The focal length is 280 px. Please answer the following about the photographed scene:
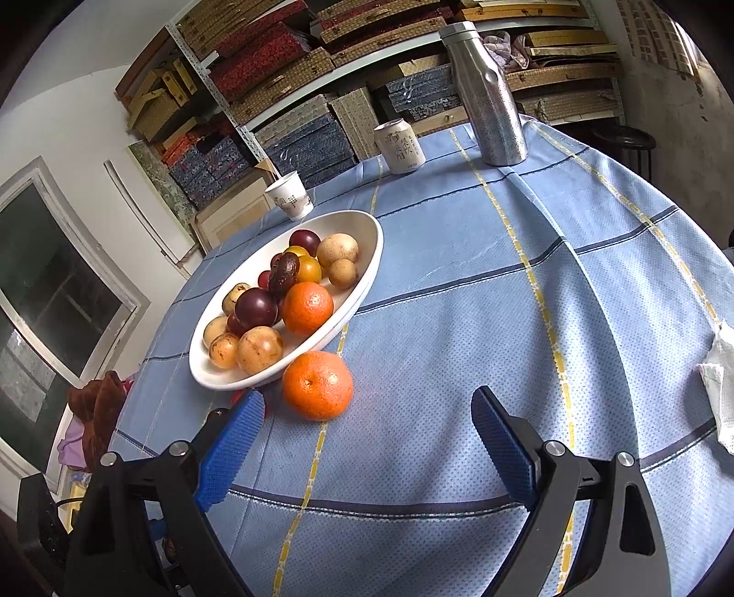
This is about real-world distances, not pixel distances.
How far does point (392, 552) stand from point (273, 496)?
3.78 inches

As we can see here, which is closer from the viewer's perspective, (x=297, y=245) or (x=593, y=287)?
(x=593, y=287)

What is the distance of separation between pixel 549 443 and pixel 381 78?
145.3cm

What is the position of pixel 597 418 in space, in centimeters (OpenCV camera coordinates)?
(11.4, 5.2, 9.9)

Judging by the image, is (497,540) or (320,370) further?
(320,370)

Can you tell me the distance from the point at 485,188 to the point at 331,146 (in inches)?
44.99

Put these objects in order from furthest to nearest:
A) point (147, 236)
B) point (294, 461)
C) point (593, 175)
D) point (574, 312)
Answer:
point (147, 236), point (593, 175), point (294, 461), point (574, 312)

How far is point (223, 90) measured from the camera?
0.862m

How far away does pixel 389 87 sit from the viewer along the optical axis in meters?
0.949

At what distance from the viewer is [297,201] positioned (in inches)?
19.47

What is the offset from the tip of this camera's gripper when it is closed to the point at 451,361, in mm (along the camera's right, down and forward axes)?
(52, -5, 45)

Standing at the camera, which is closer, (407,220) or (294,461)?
(294,461)

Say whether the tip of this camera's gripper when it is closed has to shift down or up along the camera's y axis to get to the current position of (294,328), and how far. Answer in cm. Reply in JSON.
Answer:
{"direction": "up", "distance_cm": 2.4}

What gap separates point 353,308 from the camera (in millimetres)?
216

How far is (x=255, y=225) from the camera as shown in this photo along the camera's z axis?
649mm

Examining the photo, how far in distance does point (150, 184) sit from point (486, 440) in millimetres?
1886

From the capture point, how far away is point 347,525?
127 mm

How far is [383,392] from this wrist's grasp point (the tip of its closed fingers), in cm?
5.8

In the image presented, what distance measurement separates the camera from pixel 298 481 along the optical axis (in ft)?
0.529

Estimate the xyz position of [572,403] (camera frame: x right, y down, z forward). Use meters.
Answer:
(0.103, 0.046, 0.111)

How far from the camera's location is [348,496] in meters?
0.140

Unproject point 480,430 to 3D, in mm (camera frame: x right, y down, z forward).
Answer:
(44, 46, 99)

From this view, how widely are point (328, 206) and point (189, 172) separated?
1.450m

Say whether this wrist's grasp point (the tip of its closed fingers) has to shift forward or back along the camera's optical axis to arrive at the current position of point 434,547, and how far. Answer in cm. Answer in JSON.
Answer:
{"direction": "back", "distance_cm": 3.0}

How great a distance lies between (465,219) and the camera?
271 mm

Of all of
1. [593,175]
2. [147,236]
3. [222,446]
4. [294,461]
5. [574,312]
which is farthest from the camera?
[147,236]

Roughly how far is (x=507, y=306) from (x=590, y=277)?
0.071 meters
